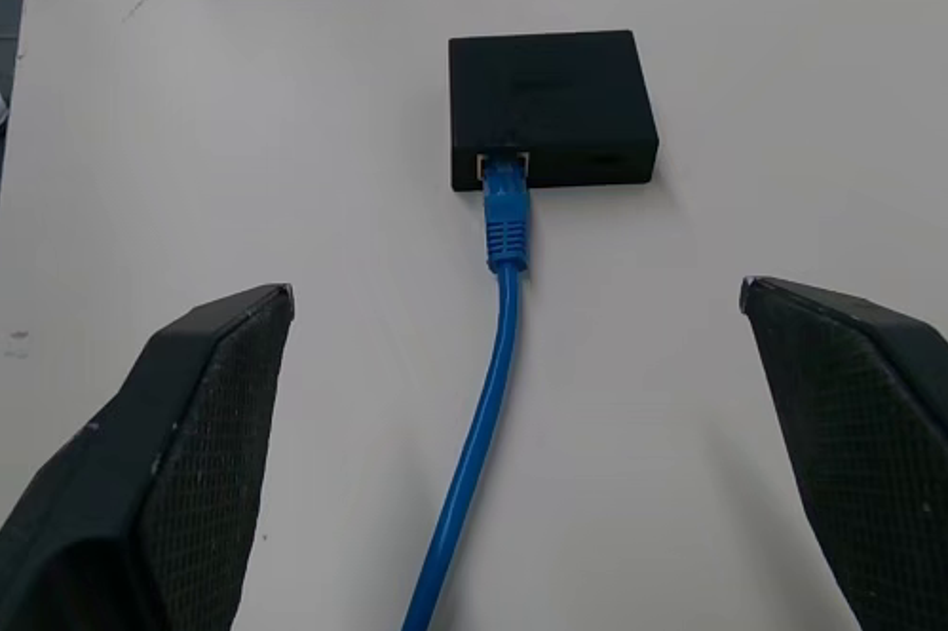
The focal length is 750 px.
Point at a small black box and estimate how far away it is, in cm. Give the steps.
Position in the image: (549, 99)
Edges: (451, 115), (649, 105)
Size in pixels = sqrt((649 - 451)^2 + (115 - 105)^2) = 198 px
Actual size ≈ 5.1 cm
Distance from the camera = focal length * actual size / size in pixels = 750 * 5.1 / 198 = 19.3 cm
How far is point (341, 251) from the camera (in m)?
0.20
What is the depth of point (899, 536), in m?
0.07
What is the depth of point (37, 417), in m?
0.17
